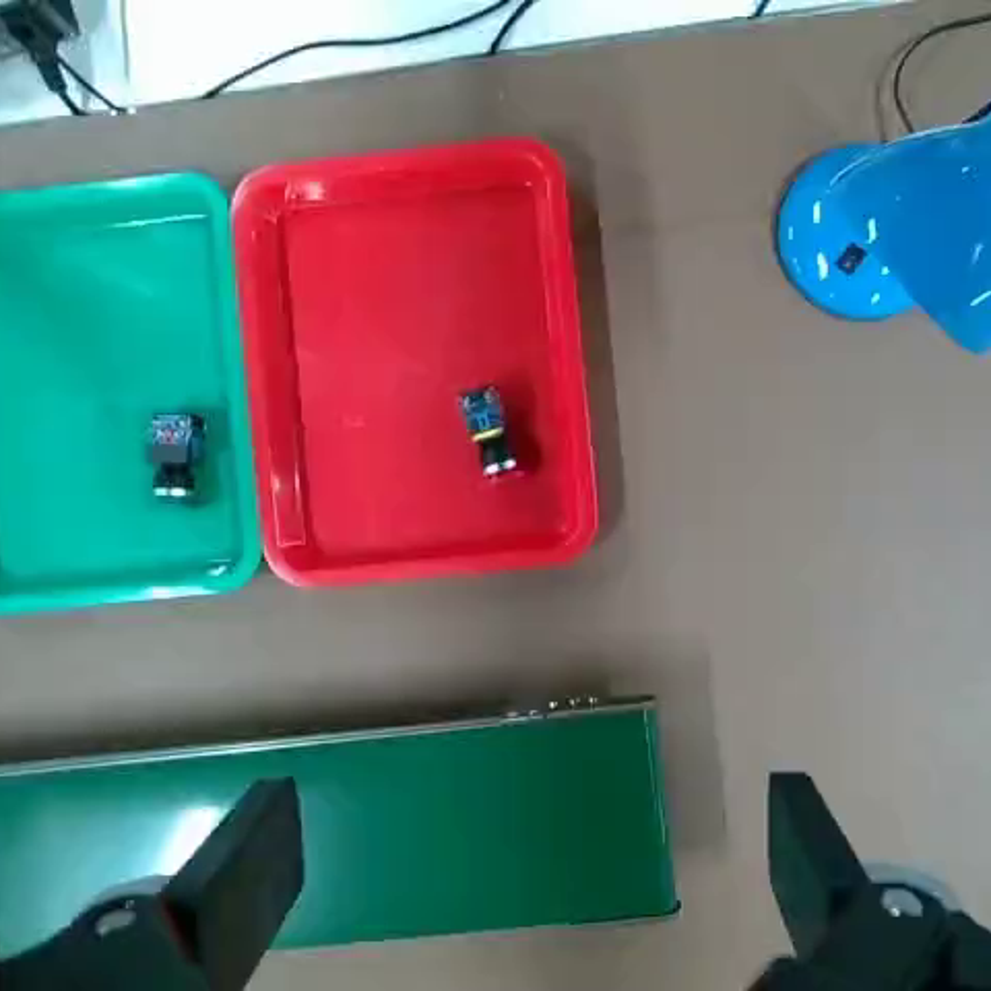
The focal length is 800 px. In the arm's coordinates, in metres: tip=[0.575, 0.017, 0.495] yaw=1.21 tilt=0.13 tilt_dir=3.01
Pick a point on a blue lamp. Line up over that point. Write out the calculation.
Blue lamp: at (942, 221)
Where the gripper would land: (596, 575)
Error right in the image ≈ 0.156 m
Error up in the image ≈ 0.172 m
Image right, in the arm's axes = (cos(yaw), sin(yaw)) = (cos(1.21), sin(1.21)) = (0.353, 0.936)
Image up, in the arm's axes = (-sin(yaw), cos(yaw)) = (-0.936, 0.353)
Move = error right × image right + error up × image up = 0.156 × (0.353, 0.936) + 0.172 × (-0.936, 0.353) = (-0.106, 0.207) m
Target = tip + move = (0.575, 0.017) + (-0.106, 0.207) = (0.469, 0.224) m
Length of the move = √((-0.106)² + 0.207²) = 0.233 m
Lined up already (within 0.02 m)? 0.233 ≥ 0.02, so no
